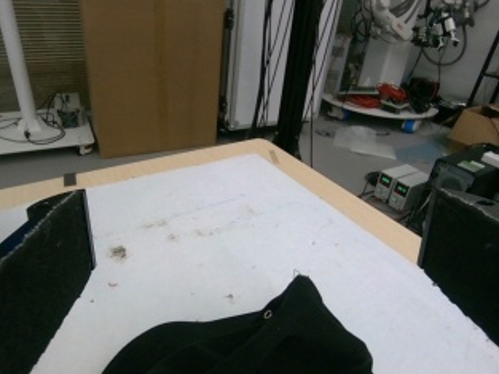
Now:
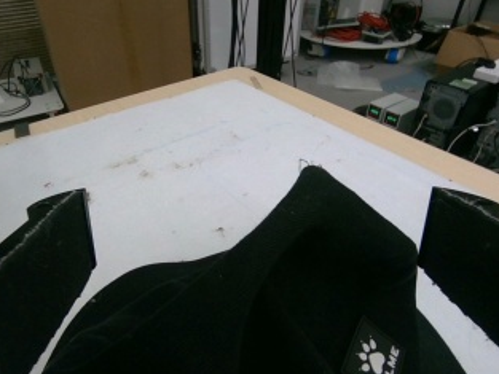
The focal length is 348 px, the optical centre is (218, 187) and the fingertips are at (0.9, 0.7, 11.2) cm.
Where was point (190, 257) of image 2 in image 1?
[204, 318]
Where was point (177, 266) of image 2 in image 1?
[192, 327]
